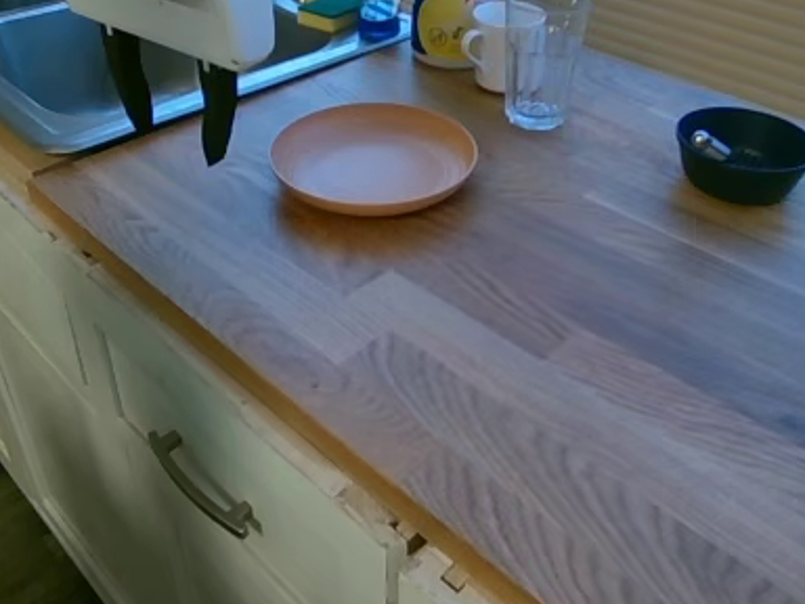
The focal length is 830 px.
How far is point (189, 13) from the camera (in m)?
0.576
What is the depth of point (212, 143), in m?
0.638
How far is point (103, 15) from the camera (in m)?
0.636
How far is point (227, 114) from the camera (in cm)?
63.6
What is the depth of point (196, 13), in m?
0.572
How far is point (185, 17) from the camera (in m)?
0.580
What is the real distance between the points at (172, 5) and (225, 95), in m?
0.077
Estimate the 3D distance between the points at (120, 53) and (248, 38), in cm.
15.2
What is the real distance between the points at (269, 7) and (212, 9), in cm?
3.8
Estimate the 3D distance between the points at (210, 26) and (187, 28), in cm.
2.5
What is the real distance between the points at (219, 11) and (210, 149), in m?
0.127
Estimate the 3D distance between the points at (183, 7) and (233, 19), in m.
0.052
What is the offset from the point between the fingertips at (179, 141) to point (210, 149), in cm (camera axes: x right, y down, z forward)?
3.4, 0.9, -3.8
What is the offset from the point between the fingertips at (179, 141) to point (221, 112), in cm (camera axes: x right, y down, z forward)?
4.5, -1.9, -5.1
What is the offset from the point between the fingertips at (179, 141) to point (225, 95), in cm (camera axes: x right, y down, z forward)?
5.0, -3.2, -5.7
